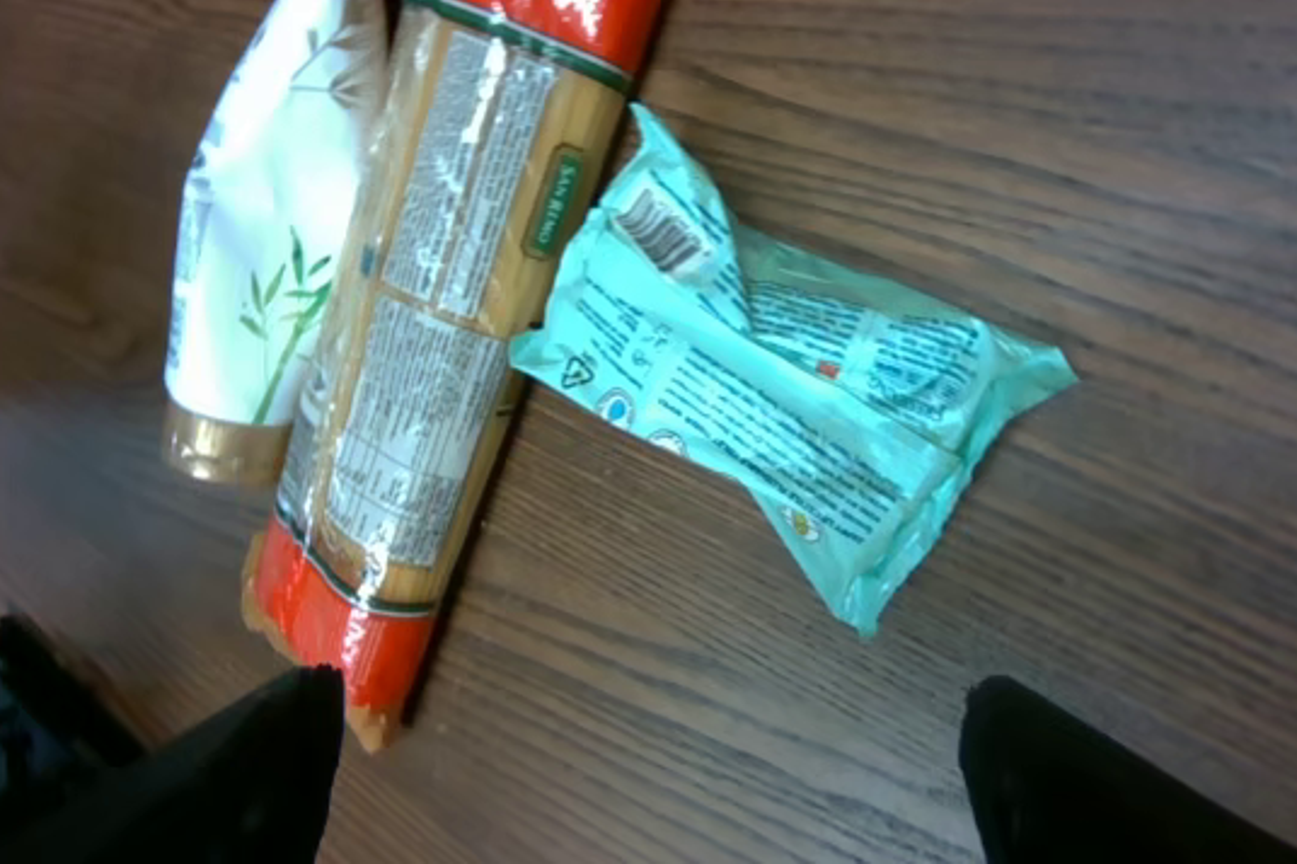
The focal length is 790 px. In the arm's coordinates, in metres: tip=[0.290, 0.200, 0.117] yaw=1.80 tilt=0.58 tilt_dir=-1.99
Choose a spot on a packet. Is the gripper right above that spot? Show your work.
Packet: at (761, 356)
Going straight down, the gripper lands at: (854, 542)
Gap right in the picture ≈ -0.022 m
Gap up in the picture ≈ 0.043 m
Picture right, in the arm's axes = (cos(yaw), sin(yaw)) = (cos(1.80), sin(1.80)) = (-0.227, 0.974)
Picture up, in the arm's axes = (-sin(yaw), cos(yaw)) = (-0.974, -0.227)
Move = gap right × picture right + gap up × picture up = -0.022 × (-0.227, 0.974) + 0.043 × (-0.974, -0.227) = (-0.037, -0.031) m
Target = tip + move = (0.290, 0.200) + (-0.037, -0.031) = (0.253, 0.169) m
Distance to move = √((-0.037)² + (-0.031)²) = 0.048 m
Lined up (within 0.02 m)? 0.048 ≥ 0.02, so no
